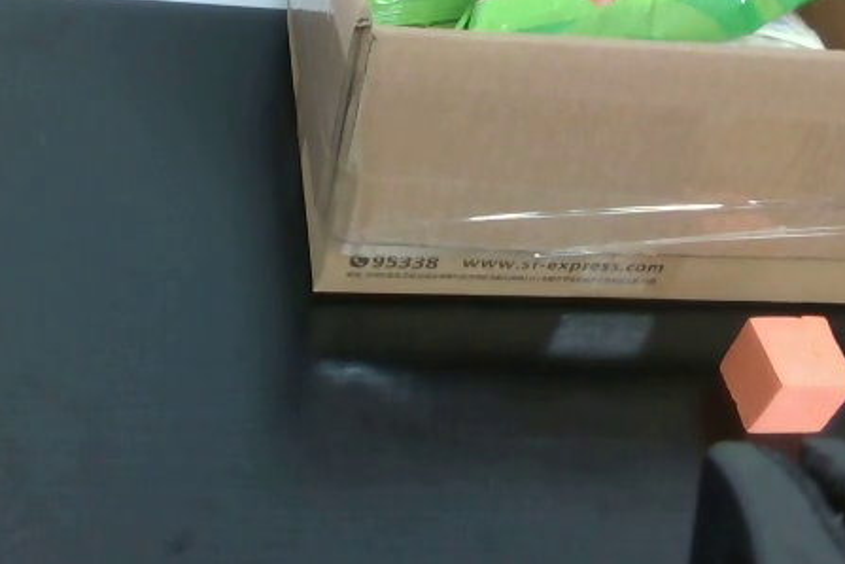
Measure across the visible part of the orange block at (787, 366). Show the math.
Real size ≈ 5.0 cm
Endpoints: (786, 319), (790, 433)
Size in pixels = √((790 − 786)² + (433 − 319)²) = 114 px
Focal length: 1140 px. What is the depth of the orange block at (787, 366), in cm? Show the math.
Depth = focal length × real size / size in pixels = 1140 × 5.0 / 114 = 50.0 cm
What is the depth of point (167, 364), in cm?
48.1
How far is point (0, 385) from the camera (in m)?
0.462
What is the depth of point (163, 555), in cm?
42.1
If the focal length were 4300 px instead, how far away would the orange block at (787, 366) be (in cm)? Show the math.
Depth = focal length × real size / size in pixels = 4300 × 5.0 / 114 = 188.6 cm
